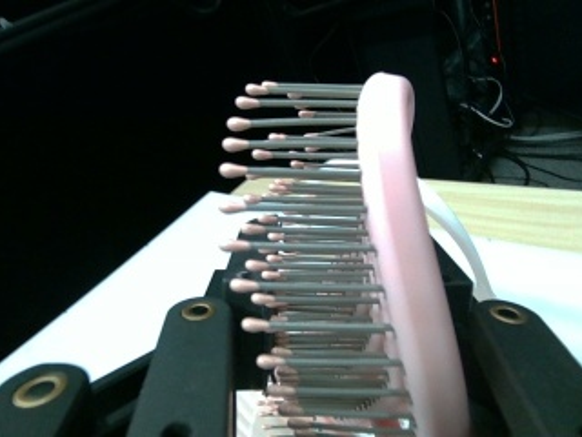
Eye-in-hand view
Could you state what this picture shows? The picture shows a close view of a pink hairbrush positioned between black gripper parts, in front of a light surface and a dark background.
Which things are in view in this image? A pink hairbrush, black gripper parts, a white surface, a light wooden surface and some cables are in view.
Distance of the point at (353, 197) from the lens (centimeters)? approximately 8.1 centimeters
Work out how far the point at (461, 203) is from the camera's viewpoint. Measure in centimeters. approximately 37.4 centimeters
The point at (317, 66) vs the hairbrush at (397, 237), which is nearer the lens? the hairbrush at (397, 237)
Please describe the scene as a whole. A pale pink hairbrush with grey, round-tipped bristles stands upright between the black parts of a gripper. Behind it are a white surface and a strip of light wood. The background is mostly dark, with some cables and a small red light at the upper right.
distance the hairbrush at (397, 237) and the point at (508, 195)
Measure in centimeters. approximately 34.4 centimeters
